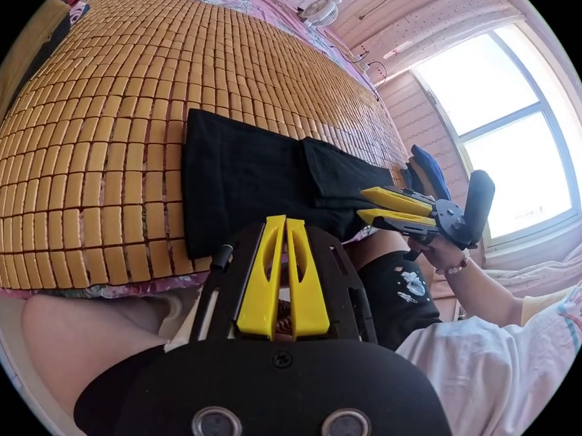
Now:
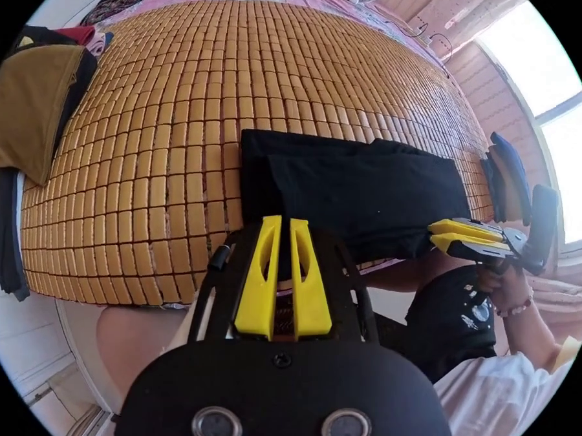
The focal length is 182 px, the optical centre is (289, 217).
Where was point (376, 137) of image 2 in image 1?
[307, 136]
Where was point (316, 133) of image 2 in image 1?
[255, 124]
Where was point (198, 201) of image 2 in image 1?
[137, 169]
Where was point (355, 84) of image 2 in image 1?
[293, 93]
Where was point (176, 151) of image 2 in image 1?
[122, 121]
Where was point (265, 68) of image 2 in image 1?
[216, 65]
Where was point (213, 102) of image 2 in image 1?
[165, 83]
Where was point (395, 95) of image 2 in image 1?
[327, 107]
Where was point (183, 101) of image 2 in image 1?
[137, 78]
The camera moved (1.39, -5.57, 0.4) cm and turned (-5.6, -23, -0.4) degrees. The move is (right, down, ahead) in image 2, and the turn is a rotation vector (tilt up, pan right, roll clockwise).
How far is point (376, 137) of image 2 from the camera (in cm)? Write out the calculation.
Same point in image 1: (307, 136)
Lens distortion: too large to triangulate
Estimated depth ≈ 31.5 cm
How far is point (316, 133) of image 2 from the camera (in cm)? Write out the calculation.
Same point in image 1: (255, 124)
Lens distortion: too large to triangulate
Estimated depth ≈ 27.8 cm
